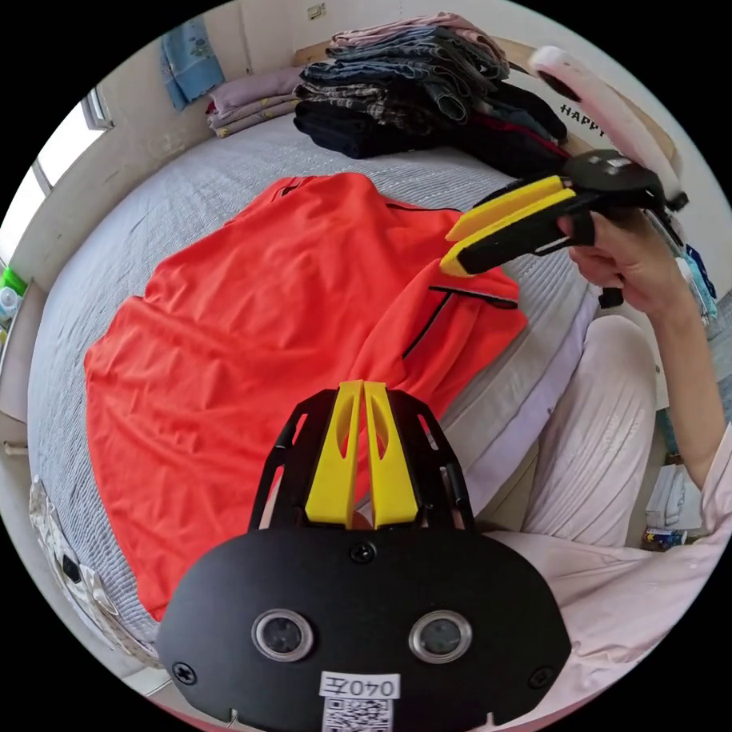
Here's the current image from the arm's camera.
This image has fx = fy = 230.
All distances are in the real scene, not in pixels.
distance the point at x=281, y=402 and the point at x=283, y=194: about 0.388 metres
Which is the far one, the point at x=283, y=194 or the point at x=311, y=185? the point at x=283, y=194
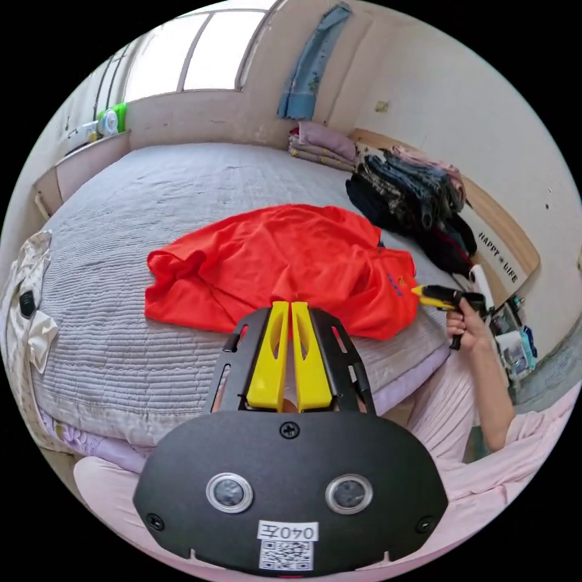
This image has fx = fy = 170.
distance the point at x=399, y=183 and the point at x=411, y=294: about 0.641 metres
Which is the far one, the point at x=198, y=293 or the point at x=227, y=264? the point at x=227, y=264
